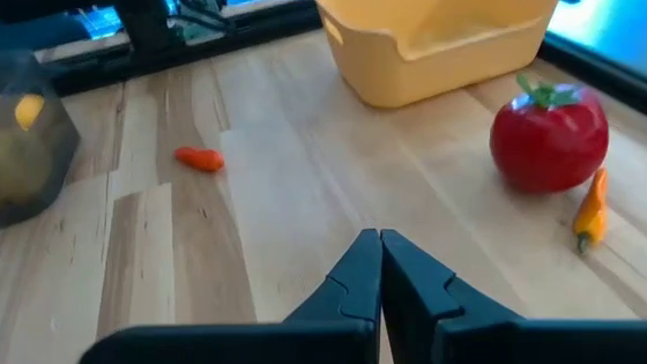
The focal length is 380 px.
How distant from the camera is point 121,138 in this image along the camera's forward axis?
36.7 centimetres

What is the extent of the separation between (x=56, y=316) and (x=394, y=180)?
22.8 cm

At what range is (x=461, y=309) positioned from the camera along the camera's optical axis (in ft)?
0.199

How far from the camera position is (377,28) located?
40.3cm

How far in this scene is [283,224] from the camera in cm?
25.5

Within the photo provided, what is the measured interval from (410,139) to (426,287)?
0.241 m

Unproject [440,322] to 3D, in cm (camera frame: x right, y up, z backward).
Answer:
(1.8, -2.2, -5.7)

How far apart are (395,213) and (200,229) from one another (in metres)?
0.134

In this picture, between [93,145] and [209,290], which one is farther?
[93,145]

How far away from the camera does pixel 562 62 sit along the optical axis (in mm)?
334

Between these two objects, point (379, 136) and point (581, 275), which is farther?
point (379, 136)

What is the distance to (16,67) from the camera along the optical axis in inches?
13.10

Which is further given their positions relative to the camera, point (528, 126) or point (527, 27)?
point (527, 27)

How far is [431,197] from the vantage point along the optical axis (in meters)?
0.251

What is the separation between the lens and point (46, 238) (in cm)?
28.2

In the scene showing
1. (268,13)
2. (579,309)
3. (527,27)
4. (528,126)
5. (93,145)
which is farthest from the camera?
(268,13)

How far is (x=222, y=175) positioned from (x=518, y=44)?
0.276m

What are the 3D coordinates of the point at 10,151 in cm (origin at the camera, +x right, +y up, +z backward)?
(-22.0, 2.1, -27.7)

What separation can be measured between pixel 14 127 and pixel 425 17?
387 millimetres

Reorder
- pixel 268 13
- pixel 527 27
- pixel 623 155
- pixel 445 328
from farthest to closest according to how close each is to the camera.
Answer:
pixel 268 13 → pixel 527 27 → pixel 623 155 → pixel 445 328

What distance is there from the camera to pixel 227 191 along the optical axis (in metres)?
0.288

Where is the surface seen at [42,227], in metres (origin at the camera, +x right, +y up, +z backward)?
(-0.210, -0.034, -0.292)

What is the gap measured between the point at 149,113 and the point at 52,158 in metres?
0.101
